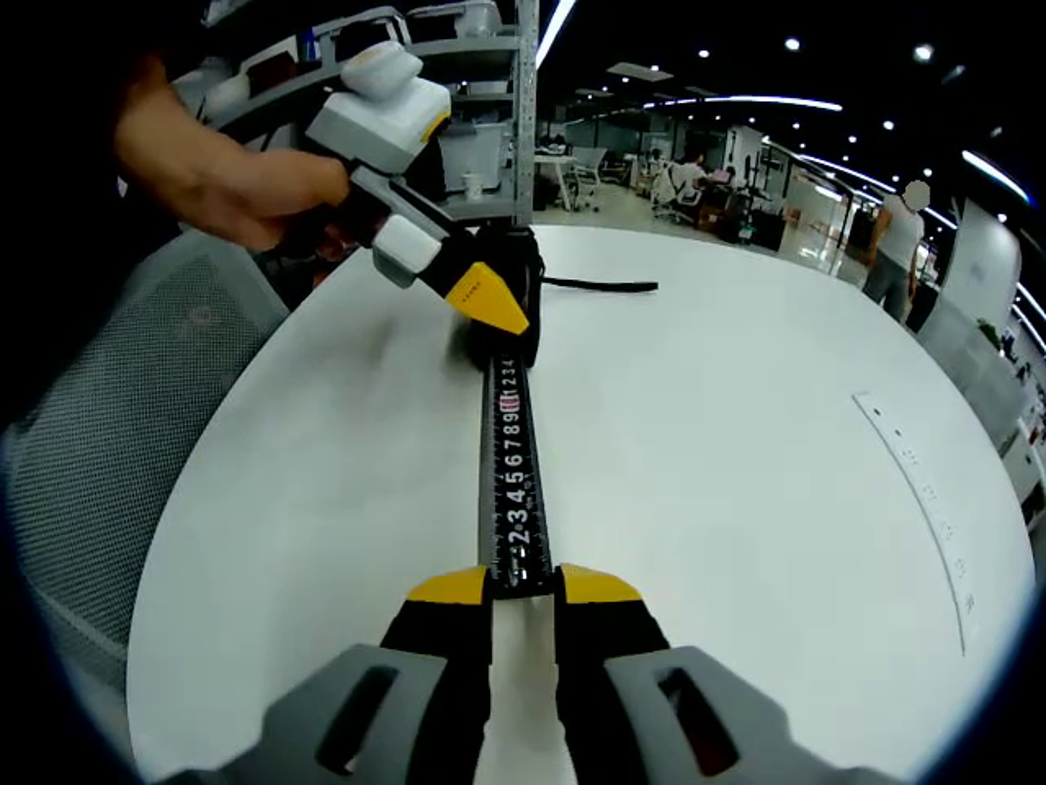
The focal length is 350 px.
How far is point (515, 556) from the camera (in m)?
0.118
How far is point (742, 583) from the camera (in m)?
0.124
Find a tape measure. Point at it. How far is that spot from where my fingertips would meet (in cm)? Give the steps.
Where the fingertips would meet: pixel (540, 562), depth ≈ 12.5 cm
Tape measure: pixel (514, 535), depth ≈ 12.5 cm
Forward = object depth - fingertip depth = 12.5 - 12.5 = 0.0 cm
Right of the fingertips ≈ -1.0 cm
Down from the fingertips ≈ -1.2 cm
Straight-line distance = √(forward² + right² + down²) = √(0.0² + (-1.0)² + (-1.2)²) = 1.6 cm
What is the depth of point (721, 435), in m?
0.193
